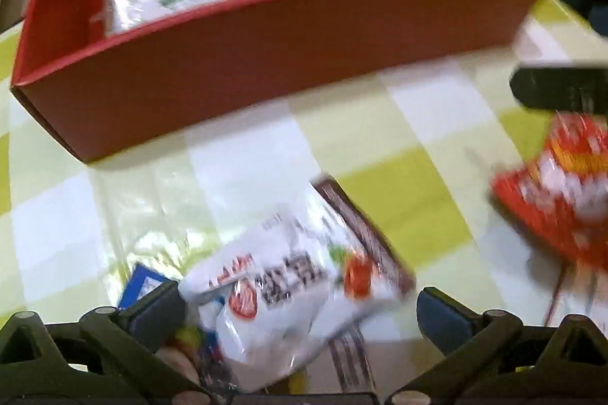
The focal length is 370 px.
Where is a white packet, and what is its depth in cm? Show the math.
Position in the image: (313, 269)
Edge pixels: (256, 226), (331, 338)
Apparent size = sqrt((331 - 256)**2 + (338 - 226)**2) = 135 px
Real size ~ 5.6 cm
Distance from the camera = focal length * real size / apparent size = 370 * 5.6 / 135 = 15.3 cm
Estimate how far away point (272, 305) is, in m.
0.144
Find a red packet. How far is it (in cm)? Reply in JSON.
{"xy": [566, 195], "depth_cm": 15.2}
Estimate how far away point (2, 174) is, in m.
0.171
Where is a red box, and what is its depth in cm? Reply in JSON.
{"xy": [105, 96], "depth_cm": 14.2}
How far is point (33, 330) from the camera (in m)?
0.071
